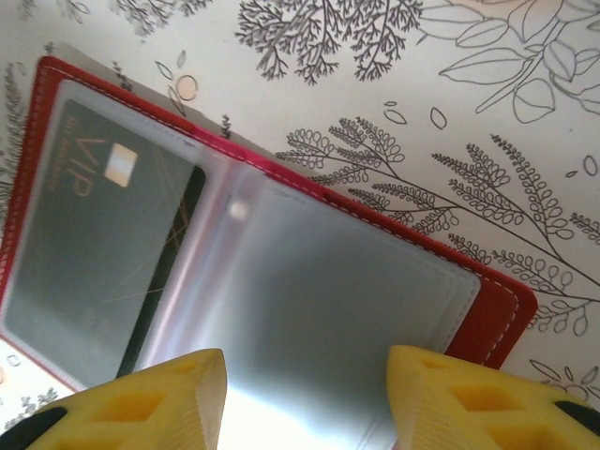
Q: Tell me the distance from the viewpoint to the point at (312, 387). Reply in plain English.
A: The distance from the camera to the point at (312, 387) is 4.1 in.
Q: Which is at a greater distance from the camera, the point at (34, 222) or the point at (375, 426)? Reply in plain English.
A: Of the point at (34, 222) and the point at (375, 426), the one sitting further away is the point at (34, 222).
Q: What depth would a depth sensor at the camera report for the point at (239, 82)? Reply in plain English.
A: The range from the camera to the point at (239, 82) is 4.1 in.
Q: From the camera, how far is the point at (433, 102)? Reply in plain English.
A: The camera depth at the point at (433, 102) is 3.5 in.
Q: Depth reading at the point at (108, 166)? Reply in plain English.
A: Along the camera's viewing axis, the point at (108, 166) is 4.3 in out.
